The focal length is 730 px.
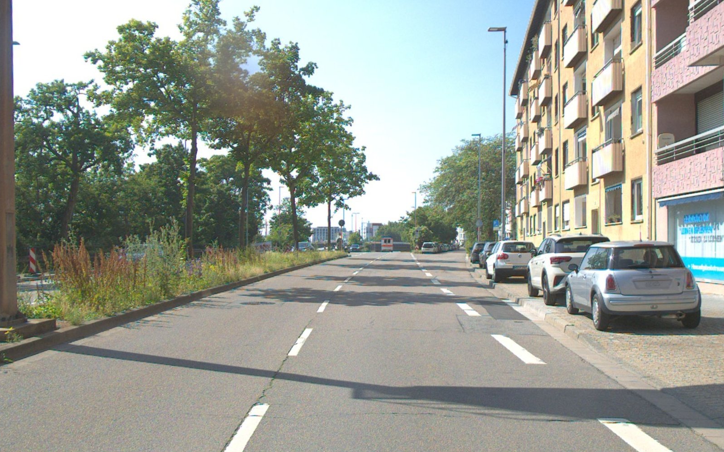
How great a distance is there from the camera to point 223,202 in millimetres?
78973

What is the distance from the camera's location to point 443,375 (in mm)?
8531

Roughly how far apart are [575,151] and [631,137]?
30.7ft

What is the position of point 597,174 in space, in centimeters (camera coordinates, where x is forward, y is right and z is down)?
(2807, 910, -189)

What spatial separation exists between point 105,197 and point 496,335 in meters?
42.0

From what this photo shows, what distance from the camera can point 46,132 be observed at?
40776 mm

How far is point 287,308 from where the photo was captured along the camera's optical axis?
53.7ft

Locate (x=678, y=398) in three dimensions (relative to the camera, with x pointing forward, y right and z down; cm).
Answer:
(727, 319, 165)

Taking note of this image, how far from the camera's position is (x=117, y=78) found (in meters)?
24.1

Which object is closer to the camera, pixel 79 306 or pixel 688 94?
pixel 79 306

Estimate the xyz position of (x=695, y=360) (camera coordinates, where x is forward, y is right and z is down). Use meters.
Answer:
(9.25, 4.27, 1.64)

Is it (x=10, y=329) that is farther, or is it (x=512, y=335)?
(x=512, y=335)

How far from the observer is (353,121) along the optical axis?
47232 mm

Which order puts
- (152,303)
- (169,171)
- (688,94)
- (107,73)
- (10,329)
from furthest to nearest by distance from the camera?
(169,171) > (107,73) > (688,94) > (152,303) > (10,329)

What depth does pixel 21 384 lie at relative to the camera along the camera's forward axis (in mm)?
7584

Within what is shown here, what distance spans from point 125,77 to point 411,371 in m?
16.4

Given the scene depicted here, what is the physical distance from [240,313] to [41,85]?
3141cm

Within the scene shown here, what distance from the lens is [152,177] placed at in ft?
190

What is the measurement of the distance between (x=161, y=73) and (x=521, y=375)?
16.5 meters

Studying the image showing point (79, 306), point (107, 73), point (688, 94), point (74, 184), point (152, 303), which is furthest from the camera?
point (74, 184)

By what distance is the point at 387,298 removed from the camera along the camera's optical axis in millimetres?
19611

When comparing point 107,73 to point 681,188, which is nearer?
point 681,188

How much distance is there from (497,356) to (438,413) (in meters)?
3.51
